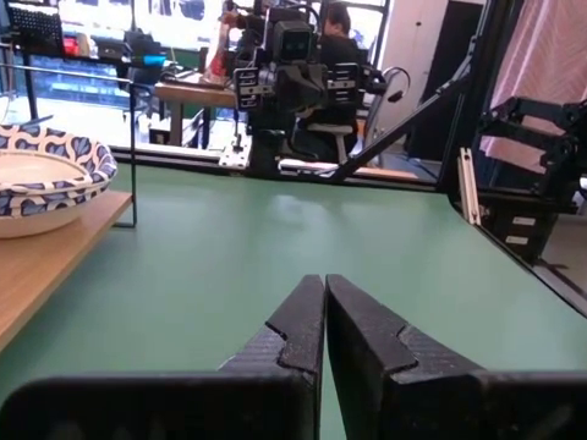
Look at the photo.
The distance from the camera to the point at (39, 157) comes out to 44 centimeters.
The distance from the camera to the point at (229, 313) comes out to 38 centimeters.
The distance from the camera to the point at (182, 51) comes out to 441 centimeters.
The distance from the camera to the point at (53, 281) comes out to 32 centimeters.
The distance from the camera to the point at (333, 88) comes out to 61 centimeters.
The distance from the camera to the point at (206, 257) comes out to 47 centimeters.
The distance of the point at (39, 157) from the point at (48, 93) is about 499 centimeters.
